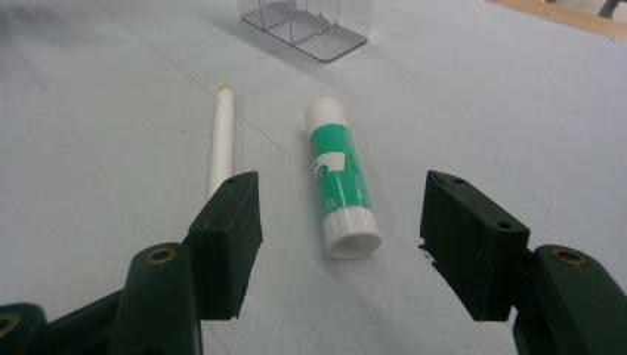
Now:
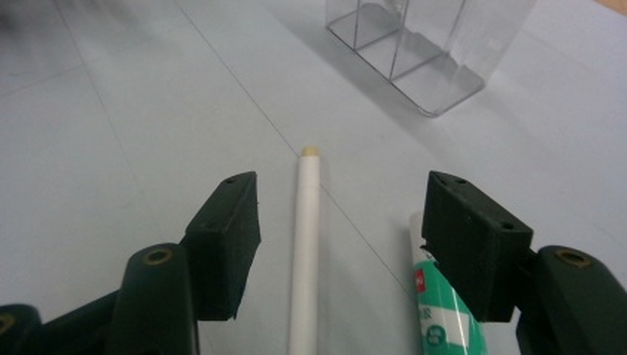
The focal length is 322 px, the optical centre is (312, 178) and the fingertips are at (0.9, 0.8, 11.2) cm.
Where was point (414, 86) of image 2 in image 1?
[312, 46]
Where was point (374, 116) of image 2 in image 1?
[281, 68]
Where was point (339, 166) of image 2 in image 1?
[252, 100]
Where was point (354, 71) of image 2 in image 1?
[264, 43]
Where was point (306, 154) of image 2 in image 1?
[222, 89]
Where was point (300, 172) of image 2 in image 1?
[217, 101]
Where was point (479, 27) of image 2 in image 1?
out of view
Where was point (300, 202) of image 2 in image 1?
[216, 119]
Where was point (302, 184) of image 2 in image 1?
[218, 108]
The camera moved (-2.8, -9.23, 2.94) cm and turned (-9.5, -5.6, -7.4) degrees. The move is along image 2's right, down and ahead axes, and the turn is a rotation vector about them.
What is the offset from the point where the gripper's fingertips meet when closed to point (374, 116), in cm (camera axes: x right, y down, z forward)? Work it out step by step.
Match in image 1: (281, 68)
Lens distortion: small
Corrected for the turn = (281, 68) rotated by (9.5, 5.6, 7.4) degrees = (330, 3)
Parallax in y = 3 - 116 = -113 px
Pixels from centre = 3 - 178 = -175 px
Depth = (focal length * move down - pixels from centre * move ahead) / parallax = (322 * (-9.23) - (-175) * 2.94) / (-113) = (-2972.06 - (-514.5)) / (-113) = -2457.56 / (-113) = 21.7 cm
Right of the camera = (x - centre x) * depth / focal length = (374 - 312) * 21.7 / 322 = 4.2 cm
Down from the camera = (y - centre y) * depth / focal length = (116 - 178) * 21.7 / 322 = -4.2 cm
From the fingertips = (right, down, depth) - fingertips = (4.2, -4.2, 21.7) - (0.9, 0.8, 11.2) = (3.3, -5.0, 10.5) cm
Is that point where the fingertips would close? no
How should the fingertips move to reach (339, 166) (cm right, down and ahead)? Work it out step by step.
Match in image 1: (252, 100)
Lens distortion: small
Corrected for the turn = (252, 100) rotated by (9.5, 5.6, 7.4) degrees = (296, 36)
Parallax in y = 36 - 166 = -130 px
Pixels from centre = 36 - 178 = -142 px
Depth = (focal length * move down - pixels from centre * move ahead) / parallax = (322 * (-9.23) - (-142) * 2.94) / (-130) = (-2972.06 - (-417.48)) / (-130) = -2554.58 / (-130) = 19.7 cm
Right of the camera = (x - centre x) * depth / focal length = (339 - 312) * 19.7 / 322 = 1.7 cm
Down from the camera = (y - centre y) * depth / focal length = (166 - 178) * 19.7 / 322 = -0.7 cm
From the fingertips = (right, down, depth) - fingertips = (1.7, -0.7, 19.7) - (0.9, 0.8, 11.2) = (0.8, -1.5, 8.5) cm
Is that point where the fingertips would close? no
